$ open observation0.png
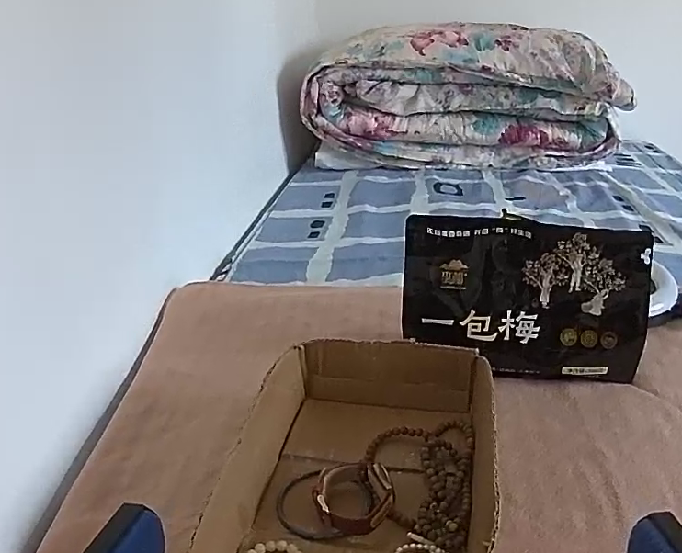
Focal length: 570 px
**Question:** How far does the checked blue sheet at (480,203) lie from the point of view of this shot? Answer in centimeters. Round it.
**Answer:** 101

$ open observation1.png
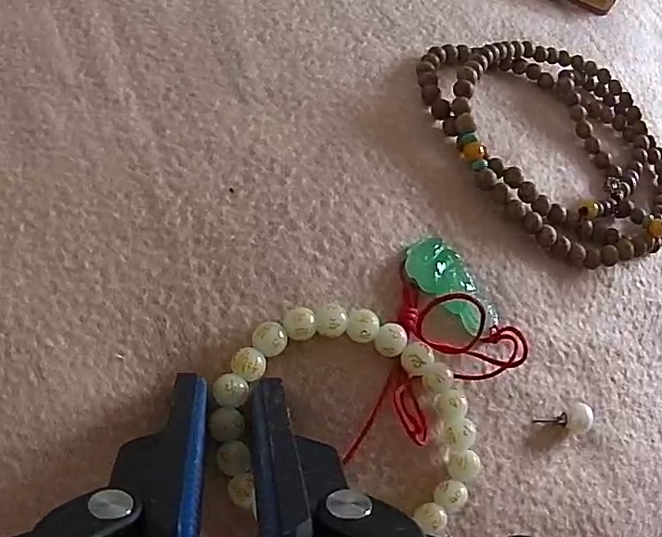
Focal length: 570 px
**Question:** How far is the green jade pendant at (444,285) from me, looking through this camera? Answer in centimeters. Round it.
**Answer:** 15

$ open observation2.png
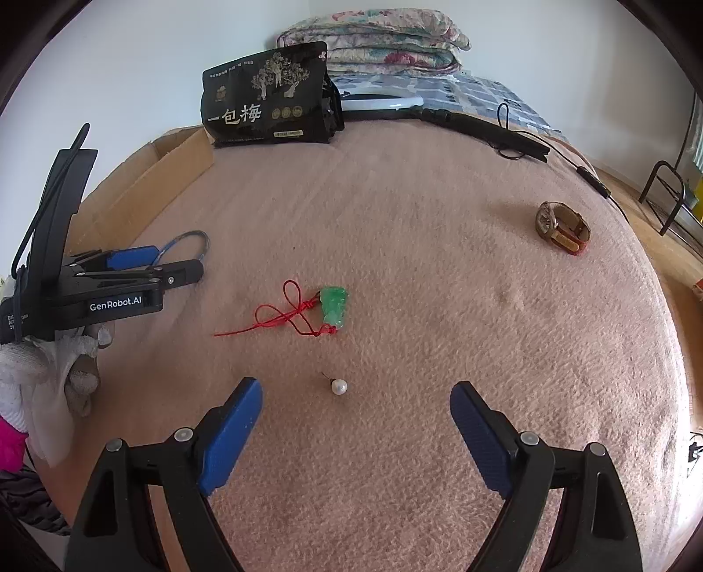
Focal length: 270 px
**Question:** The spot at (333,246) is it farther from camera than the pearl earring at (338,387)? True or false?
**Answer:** True.

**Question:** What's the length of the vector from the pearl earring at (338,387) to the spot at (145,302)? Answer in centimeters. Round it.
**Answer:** 12

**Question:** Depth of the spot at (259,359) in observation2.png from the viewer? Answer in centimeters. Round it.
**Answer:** 15

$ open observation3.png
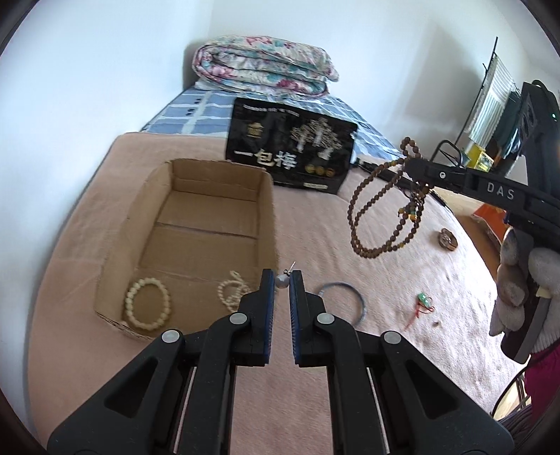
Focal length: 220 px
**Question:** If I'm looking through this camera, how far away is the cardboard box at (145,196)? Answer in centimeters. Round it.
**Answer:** 25

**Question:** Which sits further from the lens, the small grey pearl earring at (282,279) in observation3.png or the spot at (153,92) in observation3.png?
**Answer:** spot at (153,92) in observation3.png

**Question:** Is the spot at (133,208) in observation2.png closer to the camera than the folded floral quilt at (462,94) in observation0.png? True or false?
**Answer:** True.

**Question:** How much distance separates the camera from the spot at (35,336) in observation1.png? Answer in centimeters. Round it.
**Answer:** 11

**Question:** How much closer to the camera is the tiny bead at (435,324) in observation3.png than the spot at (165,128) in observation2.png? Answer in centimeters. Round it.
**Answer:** 21

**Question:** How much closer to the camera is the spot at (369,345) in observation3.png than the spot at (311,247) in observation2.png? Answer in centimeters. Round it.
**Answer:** 14

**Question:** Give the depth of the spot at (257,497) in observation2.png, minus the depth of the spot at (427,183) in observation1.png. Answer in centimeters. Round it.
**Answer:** -6

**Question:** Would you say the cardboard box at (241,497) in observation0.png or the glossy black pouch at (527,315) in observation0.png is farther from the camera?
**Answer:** glossy black pouch

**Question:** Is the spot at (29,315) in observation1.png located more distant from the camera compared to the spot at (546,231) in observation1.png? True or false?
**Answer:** False.

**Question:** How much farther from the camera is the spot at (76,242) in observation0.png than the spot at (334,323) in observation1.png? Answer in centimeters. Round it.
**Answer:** 36

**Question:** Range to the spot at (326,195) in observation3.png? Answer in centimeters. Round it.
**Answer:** 43

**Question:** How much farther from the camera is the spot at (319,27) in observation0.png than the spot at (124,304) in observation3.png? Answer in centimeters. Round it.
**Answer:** 139

